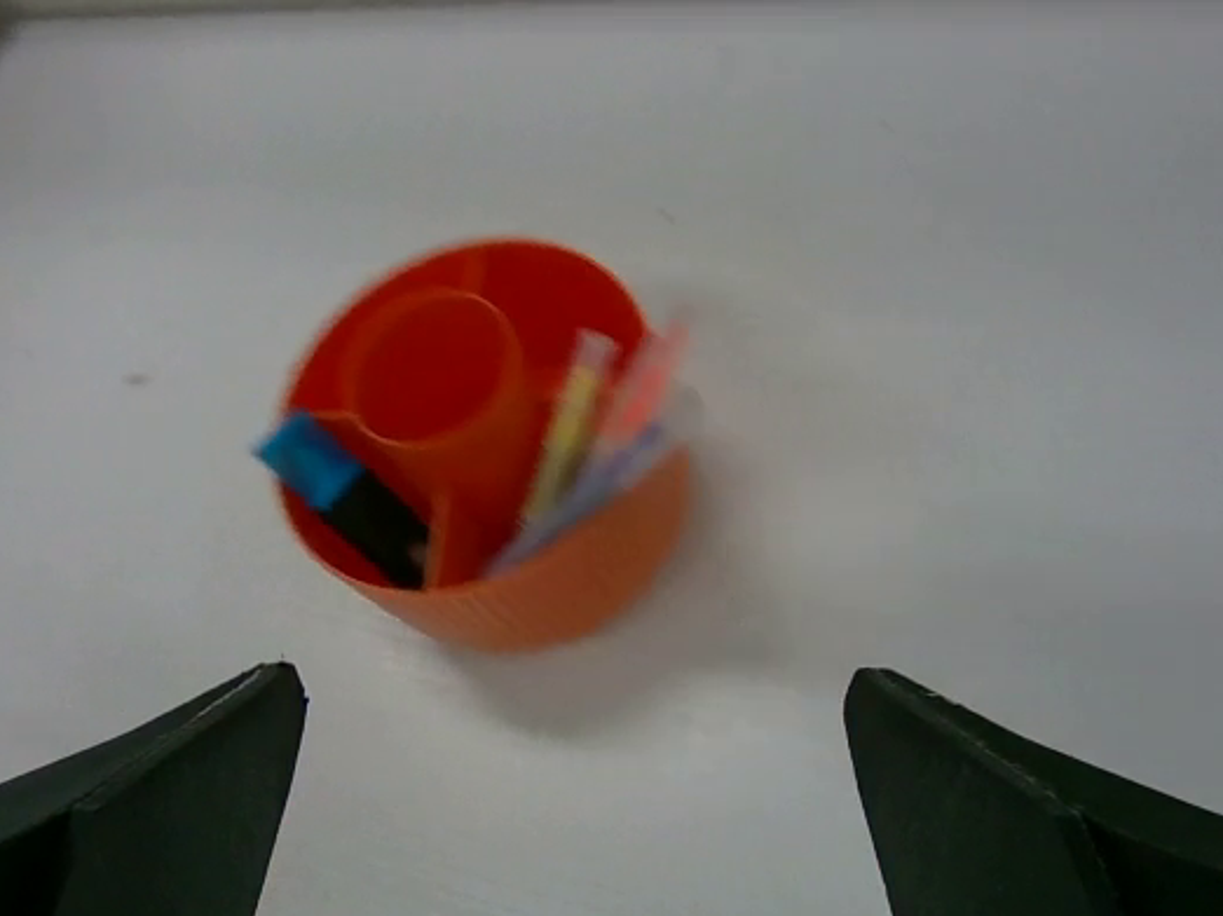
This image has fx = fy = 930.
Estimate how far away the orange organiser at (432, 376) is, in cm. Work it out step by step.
Real span ≈ 16.1 cm
Edge pixels: (413, 263), (541, 645)
Apparent span = sqrt((541 - 413)^2 + (645 - 263)^2) = 403 px
Distance from the camera = focal length * real span / apparent span = 930 * 16.1 / 403 = 37.2 cm
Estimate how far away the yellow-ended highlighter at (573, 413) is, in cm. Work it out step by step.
Real span ≈ 6.3 cm
Edge pixels: (543, 513), (598, 336)
Apparent span = sqrt((598 - 543)^2 + (513 - 336)^2) = 185 px
Distance from the camera = focal length * real span / apparent span = 930 * 6.3 / 185 = 31.7 cm
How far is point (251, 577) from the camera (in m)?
0.438
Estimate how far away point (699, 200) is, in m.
0.450
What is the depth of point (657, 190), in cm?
46.0
